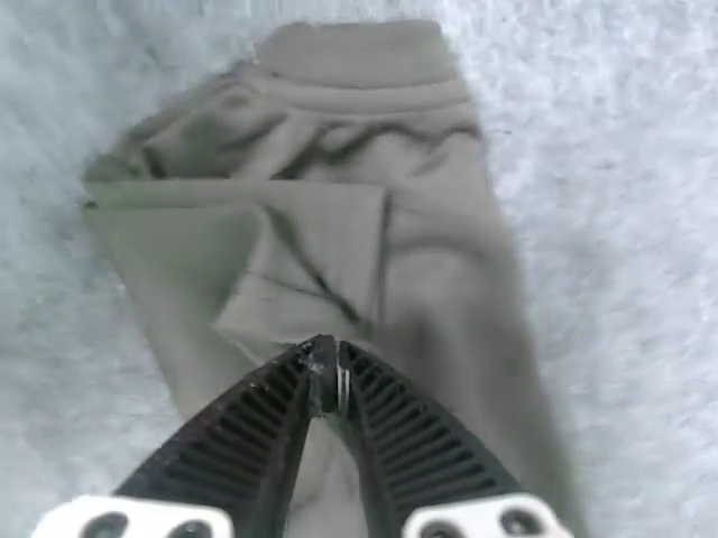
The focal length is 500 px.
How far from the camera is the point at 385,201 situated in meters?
0.169

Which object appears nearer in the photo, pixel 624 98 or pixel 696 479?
pixel 624 98

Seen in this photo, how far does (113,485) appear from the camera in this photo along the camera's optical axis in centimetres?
19.4

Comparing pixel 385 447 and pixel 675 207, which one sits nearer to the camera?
pixel 385 447

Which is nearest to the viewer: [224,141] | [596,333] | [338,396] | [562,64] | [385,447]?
[385,447]

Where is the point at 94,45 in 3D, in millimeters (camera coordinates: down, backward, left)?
(-70, -158, 86)

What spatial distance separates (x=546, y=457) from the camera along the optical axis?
8.19 inches

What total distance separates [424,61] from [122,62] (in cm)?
9.7

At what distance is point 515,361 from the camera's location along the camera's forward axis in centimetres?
19.3

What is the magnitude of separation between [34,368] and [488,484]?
0.549ft

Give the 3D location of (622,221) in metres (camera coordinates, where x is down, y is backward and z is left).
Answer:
(-0.019, -0.198, -0.098)

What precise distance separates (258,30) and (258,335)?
0.325 ft

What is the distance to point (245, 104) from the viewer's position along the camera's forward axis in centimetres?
15.6

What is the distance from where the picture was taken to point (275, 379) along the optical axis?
0.112 metres

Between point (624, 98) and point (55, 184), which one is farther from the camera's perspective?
point (624, 98)

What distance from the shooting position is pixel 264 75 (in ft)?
0.521

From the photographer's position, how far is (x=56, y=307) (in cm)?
17.5

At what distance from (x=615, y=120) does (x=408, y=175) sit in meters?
0.084

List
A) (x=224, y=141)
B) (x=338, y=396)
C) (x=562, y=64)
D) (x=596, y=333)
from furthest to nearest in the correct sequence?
(x=596, y=333), (x=562, y=64), (x=224, y=141), (x=338, y=396)

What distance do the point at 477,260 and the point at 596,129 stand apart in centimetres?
6.8

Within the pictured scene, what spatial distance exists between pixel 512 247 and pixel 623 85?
7.2 centimetres

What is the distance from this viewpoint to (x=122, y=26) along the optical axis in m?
0.158

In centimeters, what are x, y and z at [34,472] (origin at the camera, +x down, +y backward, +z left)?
(7.6, -18.8, 12.5)
